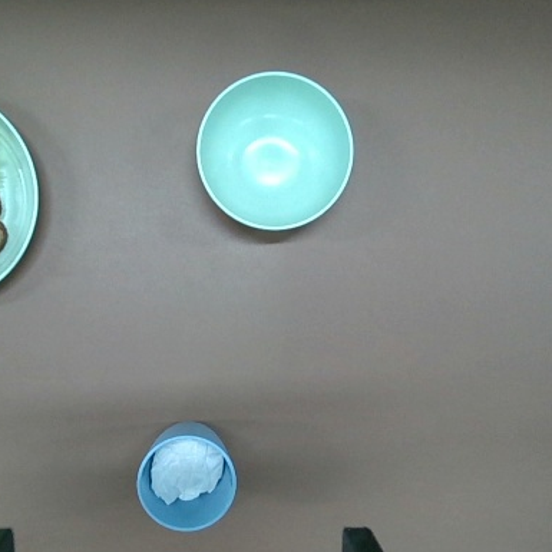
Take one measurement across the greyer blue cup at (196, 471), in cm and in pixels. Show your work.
Actual span ≈ 8.9 cm
Edges: (140, 501), (228, 456)
Apparent span = √((228 − 140)² + (501 − 456)²) = 99 px
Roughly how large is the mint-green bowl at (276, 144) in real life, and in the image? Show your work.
Actual span ≈ 13.4 cm
Edges: (274, 72), (274, 230)
Apparent span = 230 − 72 = 158 px
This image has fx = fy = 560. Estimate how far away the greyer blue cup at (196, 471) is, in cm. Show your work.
Depth = focal length × actual span ÷ apparent span = 560 × 8.9 ÷ 99 = 50.3 cm
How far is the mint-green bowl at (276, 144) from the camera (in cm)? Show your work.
Depth = focal length × actual span ÷ apparent span = 560 × 13.4 ÷ 158 = 47.5 cm
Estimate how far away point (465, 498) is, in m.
0.554
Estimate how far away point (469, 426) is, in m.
0.549
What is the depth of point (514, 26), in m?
0.524
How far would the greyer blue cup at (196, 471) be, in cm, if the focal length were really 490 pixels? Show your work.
Depth = focal length × actual span ÷ apparent span = 490 × 8.9 ÷ 99 = 44.1 cm
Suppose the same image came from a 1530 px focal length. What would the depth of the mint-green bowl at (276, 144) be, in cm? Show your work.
Depth = focal length × actual span ÷ apparent span = 1530 × 13.4 ÷ 158 = 129.8 cm
